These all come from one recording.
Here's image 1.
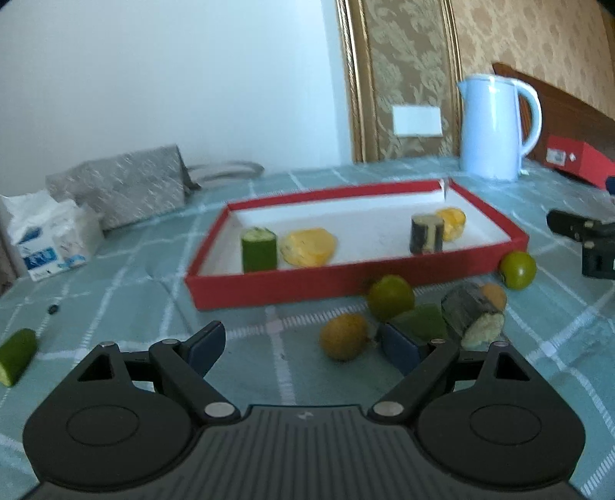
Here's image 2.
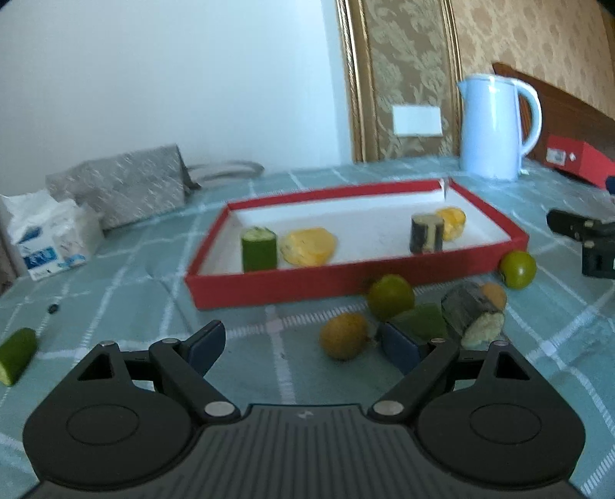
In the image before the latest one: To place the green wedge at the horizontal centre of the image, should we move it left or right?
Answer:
left
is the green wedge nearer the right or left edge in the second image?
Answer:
right
